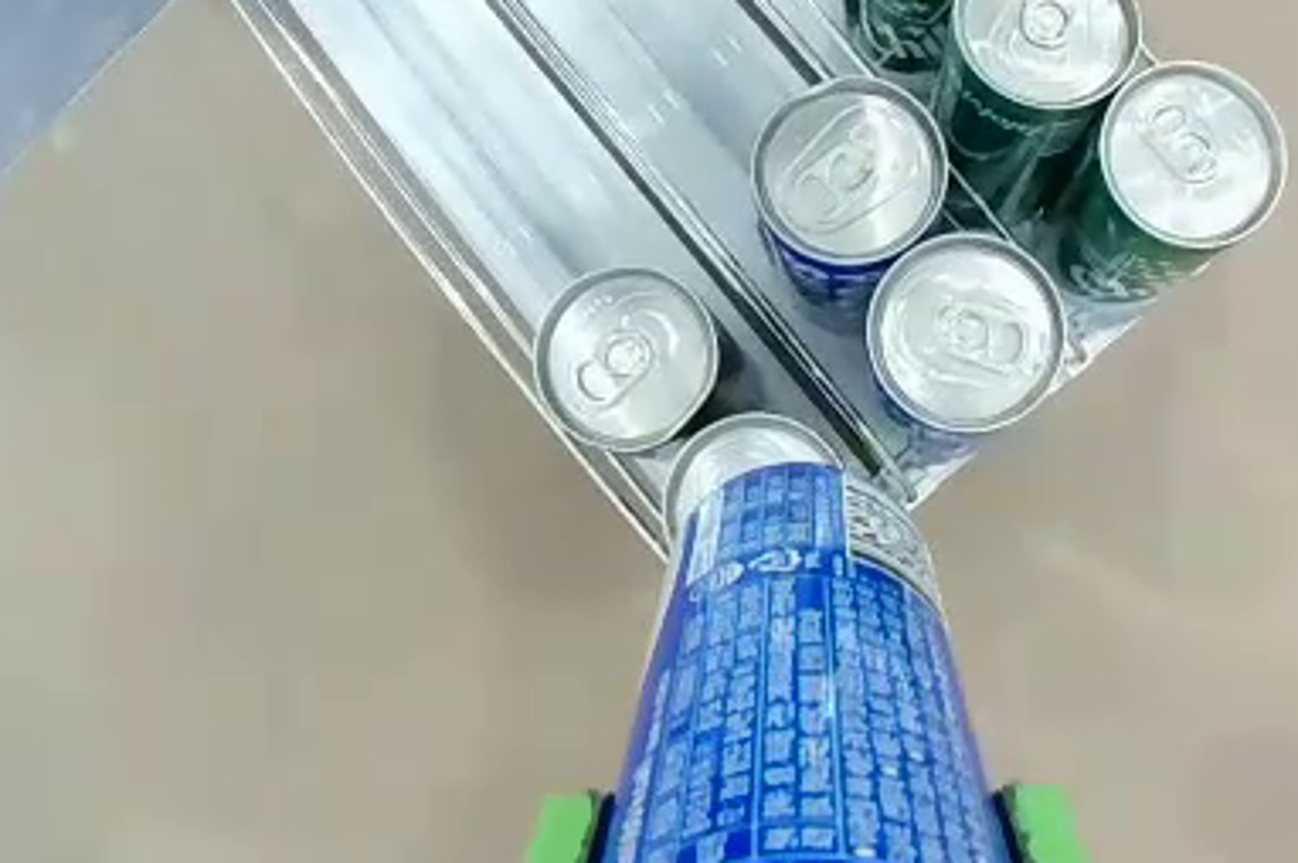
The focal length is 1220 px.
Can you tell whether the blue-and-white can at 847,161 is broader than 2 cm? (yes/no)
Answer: yes
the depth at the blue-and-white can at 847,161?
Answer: 0.313 m
